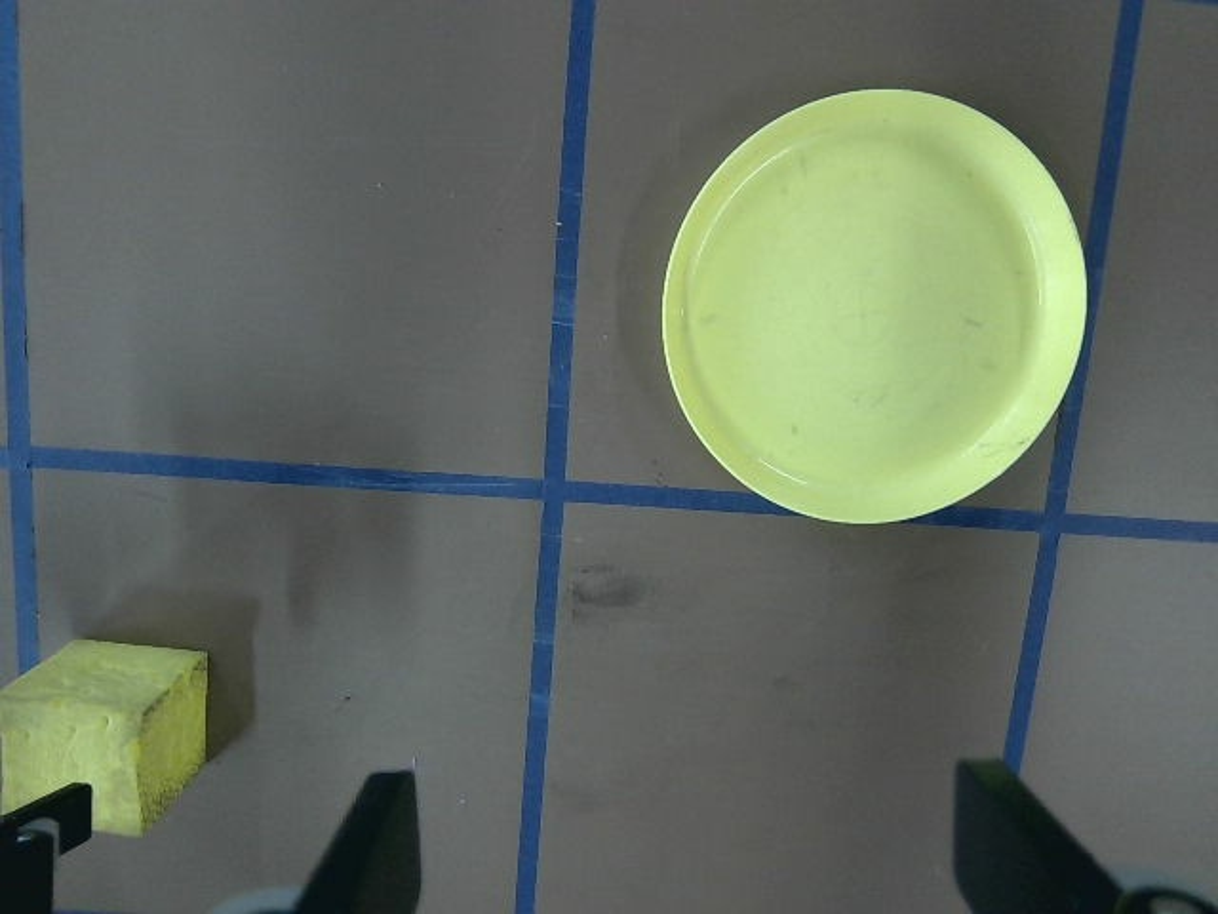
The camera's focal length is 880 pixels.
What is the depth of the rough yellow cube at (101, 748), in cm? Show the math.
Actual size: about 8.4 cm
Opposite edges: (99, 828), (105, 641)
Apparent size = sqrt((105 - 99)^2 + (828 - 641)^2) = 187 px
Depth = focal length * actual size / apparent size = 880 * 8.4 / 187 = 39.5 cm
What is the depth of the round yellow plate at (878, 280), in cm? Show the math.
Actual size: about 18.5 cm
Opposite edges: (873, 90), (873, 520)
Apparent size = 520 - 90 = 430 px
Depth = focal length * actual size / apparent size = 880 * 18.5 / 430 = 37.9 cm
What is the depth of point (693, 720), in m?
0.432
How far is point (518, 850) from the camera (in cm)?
44.3
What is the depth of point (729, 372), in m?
0.397
